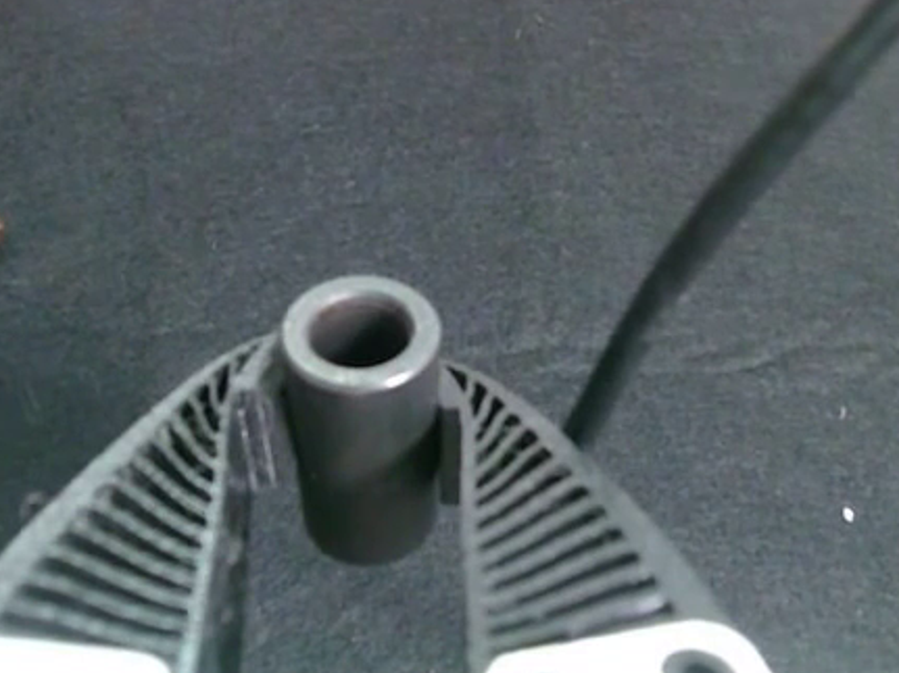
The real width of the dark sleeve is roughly 2.0cm.
